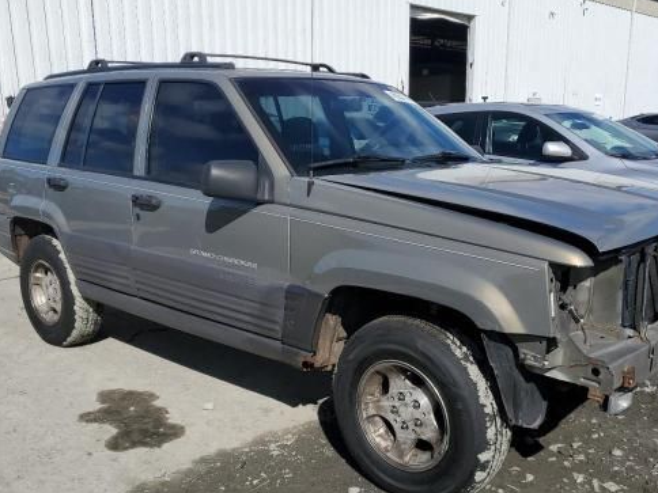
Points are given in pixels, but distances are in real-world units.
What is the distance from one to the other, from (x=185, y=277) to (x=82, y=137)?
4.72 feet

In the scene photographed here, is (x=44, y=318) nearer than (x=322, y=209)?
No

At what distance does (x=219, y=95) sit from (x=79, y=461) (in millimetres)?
2052

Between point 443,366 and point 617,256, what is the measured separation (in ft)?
2.82

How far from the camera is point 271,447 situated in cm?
382

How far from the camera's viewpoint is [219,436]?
156 inches

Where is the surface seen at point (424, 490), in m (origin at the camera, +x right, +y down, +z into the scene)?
(0.43, 1.09, 3.14)

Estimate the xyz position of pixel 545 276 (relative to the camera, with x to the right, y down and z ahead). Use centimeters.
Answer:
(82, 11, 269)

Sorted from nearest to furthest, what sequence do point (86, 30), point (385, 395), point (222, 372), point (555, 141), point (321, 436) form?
point (385, 395) → point (321, 436) → point (222, 372) → point (555, 141) → point (86, 30)

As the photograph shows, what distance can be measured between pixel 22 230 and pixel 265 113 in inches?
109

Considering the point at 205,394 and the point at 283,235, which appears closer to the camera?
the point at 283,235

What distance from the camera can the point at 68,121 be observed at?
193 inches

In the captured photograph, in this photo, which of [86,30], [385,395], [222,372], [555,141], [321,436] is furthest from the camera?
[86,30]

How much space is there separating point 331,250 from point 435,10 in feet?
58.9

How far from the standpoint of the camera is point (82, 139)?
479cm

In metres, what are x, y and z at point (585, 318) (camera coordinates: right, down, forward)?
(1.07, 0.30, 2.97)

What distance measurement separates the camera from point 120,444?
12.8ft

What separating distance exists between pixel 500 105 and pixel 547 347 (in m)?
5.52

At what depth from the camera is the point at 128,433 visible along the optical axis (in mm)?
4024

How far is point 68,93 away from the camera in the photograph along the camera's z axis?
501 centimetres

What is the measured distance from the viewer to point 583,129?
768 centimetres

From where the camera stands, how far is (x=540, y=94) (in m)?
24.6

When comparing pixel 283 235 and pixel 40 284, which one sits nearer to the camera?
pixel 283 235
